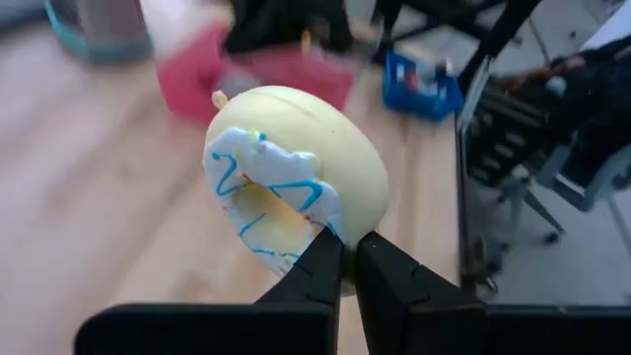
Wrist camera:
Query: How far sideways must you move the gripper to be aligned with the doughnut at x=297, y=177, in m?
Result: 0.016 metres left
